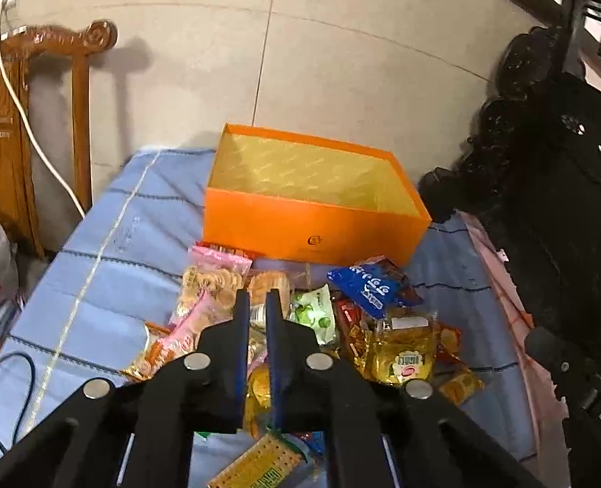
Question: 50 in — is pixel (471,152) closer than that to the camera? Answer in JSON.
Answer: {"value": true}

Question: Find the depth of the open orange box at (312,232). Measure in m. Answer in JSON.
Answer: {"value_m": 0.452}

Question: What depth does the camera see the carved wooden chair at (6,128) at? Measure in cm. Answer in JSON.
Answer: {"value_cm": 43.1}

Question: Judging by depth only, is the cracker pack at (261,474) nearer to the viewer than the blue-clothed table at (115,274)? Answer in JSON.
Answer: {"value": true}

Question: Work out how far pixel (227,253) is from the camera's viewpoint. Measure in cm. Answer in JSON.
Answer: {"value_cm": 44.1}

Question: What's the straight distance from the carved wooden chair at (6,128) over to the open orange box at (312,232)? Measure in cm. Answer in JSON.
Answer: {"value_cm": 67.1}

